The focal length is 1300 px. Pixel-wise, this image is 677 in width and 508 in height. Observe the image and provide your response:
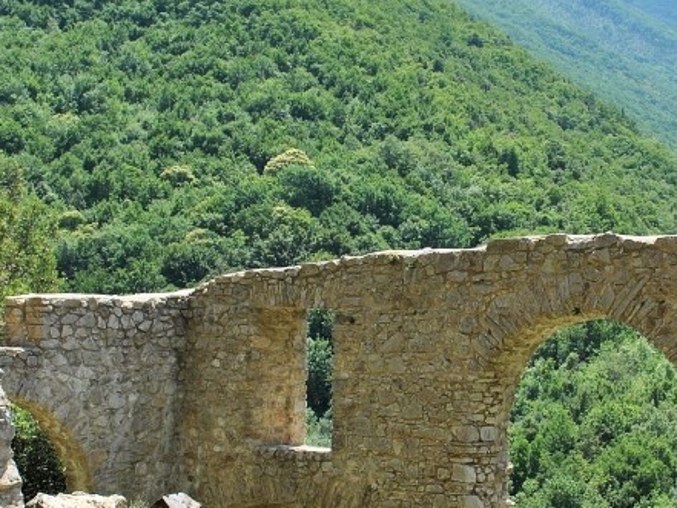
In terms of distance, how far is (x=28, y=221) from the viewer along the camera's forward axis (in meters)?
24.6

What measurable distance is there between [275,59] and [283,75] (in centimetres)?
91

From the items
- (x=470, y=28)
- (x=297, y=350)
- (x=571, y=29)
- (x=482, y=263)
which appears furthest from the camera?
(x=571, y=29)

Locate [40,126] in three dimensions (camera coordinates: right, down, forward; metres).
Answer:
(-7.17, -3.08, 32.59)

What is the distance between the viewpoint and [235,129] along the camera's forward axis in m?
32.5

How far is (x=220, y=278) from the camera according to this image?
14.7 meters

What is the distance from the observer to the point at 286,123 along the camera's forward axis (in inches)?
1288

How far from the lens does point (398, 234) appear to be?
28.6 meters

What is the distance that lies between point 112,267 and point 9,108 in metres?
7.10

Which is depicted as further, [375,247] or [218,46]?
[218,46]

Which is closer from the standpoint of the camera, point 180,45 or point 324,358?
point 324,358

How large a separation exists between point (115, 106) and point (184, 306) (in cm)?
1926

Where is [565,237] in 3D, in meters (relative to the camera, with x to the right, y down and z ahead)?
(2.00, -0.15, 11.38)

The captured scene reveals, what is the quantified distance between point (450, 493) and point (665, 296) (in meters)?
2.88

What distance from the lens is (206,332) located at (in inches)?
579

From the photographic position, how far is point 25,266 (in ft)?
77.3

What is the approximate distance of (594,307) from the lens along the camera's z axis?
442 inches

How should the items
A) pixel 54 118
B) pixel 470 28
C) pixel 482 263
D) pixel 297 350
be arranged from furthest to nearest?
pixel 470 28, pixel 54 118, pixel 297 350, pixel 482 263

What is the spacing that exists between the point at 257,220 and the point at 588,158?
9.82 metres

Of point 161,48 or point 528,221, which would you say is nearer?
point 528,221

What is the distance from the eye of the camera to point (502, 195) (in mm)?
30177

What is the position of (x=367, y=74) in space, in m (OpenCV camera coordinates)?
(0.79, -4.77, 34.81)

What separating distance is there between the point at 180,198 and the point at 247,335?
53.4 ft
